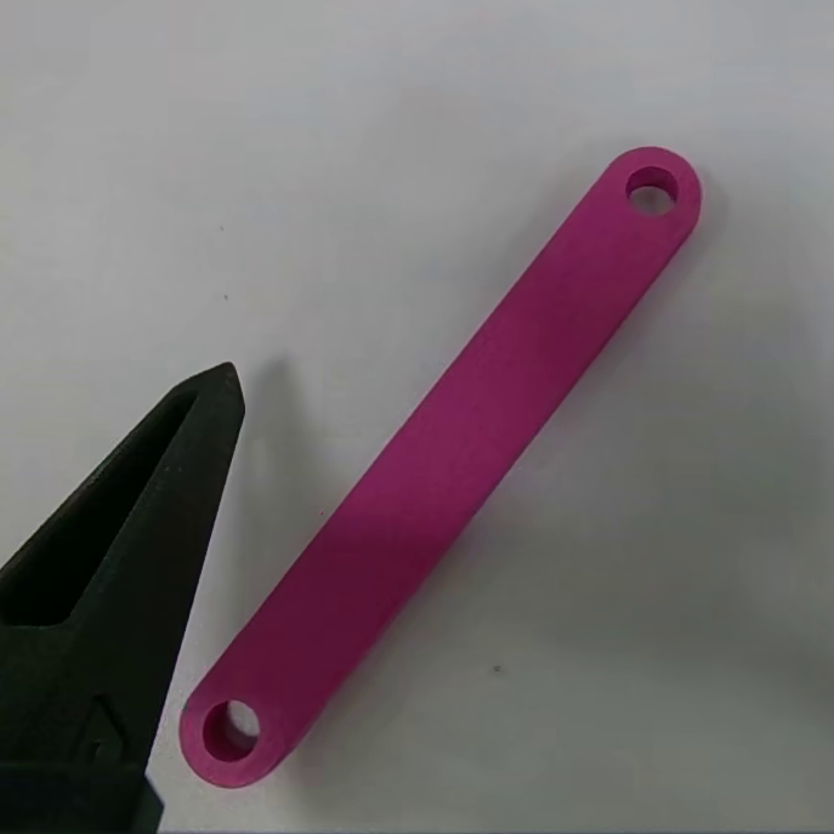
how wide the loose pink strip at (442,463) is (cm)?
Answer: 1.8 centimetres
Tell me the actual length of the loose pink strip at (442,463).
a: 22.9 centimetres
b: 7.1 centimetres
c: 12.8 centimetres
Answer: c
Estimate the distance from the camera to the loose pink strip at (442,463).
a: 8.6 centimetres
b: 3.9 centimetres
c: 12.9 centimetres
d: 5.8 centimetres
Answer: c
